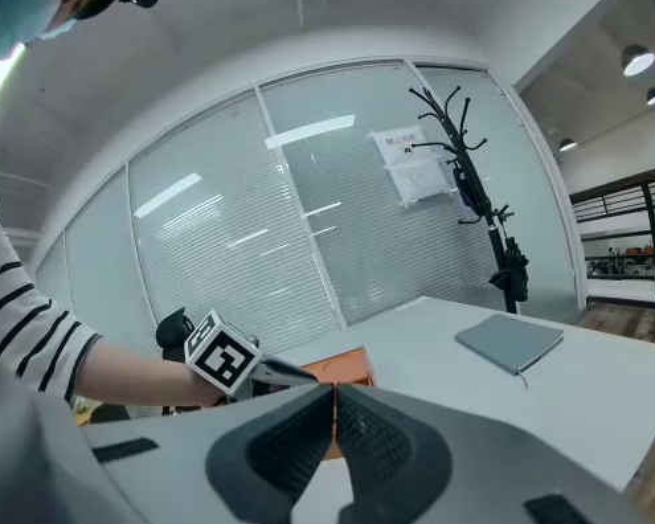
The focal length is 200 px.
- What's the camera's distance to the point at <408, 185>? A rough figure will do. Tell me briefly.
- The scene depth at the point at <408, 185> is 105 centimetres.
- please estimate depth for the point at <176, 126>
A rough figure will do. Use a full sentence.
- The point at <176, 126> appears at a camera distance of 111 centimetres.
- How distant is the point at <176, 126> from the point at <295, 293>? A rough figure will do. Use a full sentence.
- Going straight from the point at <295, 293> to the point at <176, 126> covers 148 centimetres.
